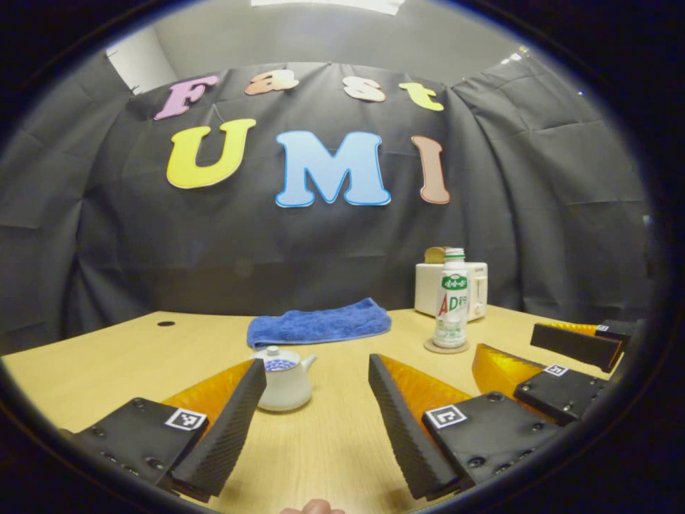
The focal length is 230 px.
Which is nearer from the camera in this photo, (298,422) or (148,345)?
(298,422)

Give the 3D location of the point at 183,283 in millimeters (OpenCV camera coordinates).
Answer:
(-537, 104, 624)

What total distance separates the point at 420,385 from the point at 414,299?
0.689 m

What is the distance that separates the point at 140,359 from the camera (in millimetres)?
261

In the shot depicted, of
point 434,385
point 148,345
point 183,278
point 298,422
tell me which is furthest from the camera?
point 183,278

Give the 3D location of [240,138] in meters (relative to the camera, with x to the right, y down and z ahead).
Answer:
(-0.356, -0.504, 0.659)

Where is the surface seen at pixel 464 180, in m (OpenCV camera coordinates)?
(0.532, -0.362, 0.808)

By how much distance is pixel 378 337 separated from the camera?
0.490 m

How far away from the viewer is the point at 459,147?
818 mm

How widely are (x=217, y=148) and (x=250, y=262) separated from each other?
0.505 metres

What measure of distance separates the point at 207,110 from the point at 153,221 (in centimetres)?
60.1

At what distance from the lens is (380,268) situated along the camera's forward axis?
2.381 feet

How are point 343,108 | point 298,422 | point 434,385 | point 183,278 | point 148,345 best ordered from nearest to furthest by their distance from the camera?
1. point 434,385
2. point 298,422
3. point 148,345
4. point 183,278
5. point 343,108

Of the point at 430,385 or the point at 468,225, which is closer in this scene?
the point at 430,385

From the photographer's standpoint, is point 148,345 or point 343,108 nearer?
point 148,345

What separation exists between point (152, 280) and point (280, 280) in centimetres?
49.4

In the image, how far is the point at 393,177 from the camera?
747 mm

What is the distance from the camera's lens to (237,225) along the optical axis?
0.655 m

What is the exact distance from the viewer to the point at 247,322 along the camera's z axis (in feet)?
1.979

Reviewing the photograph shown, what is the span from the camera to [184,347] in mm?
369

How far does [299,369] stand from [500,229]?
93.8 centimetres

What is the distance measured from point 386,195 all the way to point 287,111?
55.4 cm

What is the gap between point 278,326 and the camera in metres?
0.487
